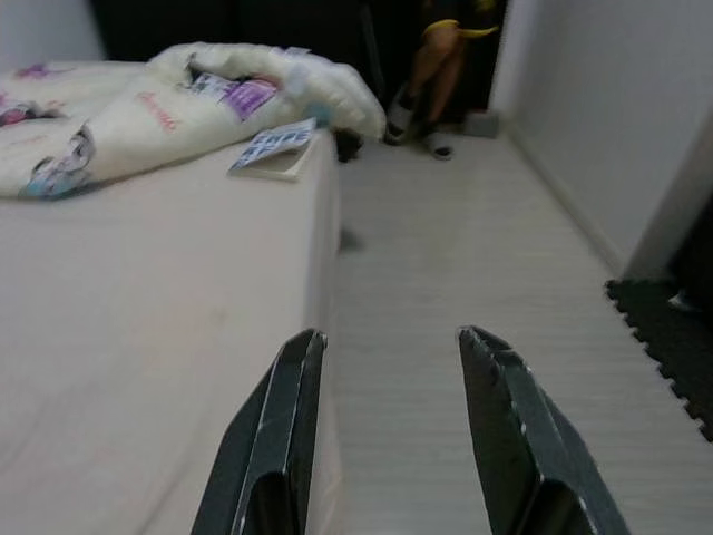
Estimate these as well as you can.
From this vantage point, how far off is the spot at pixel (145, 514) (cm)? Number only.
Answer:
41
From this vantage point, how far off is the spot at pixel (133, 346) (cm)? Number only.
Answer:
56
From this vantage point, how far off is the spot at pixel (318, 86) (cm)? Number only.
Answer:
100
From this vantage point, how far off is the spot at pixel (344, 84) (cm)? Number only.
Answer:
102
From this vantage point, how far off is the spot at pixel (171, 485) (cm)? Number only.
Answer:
43
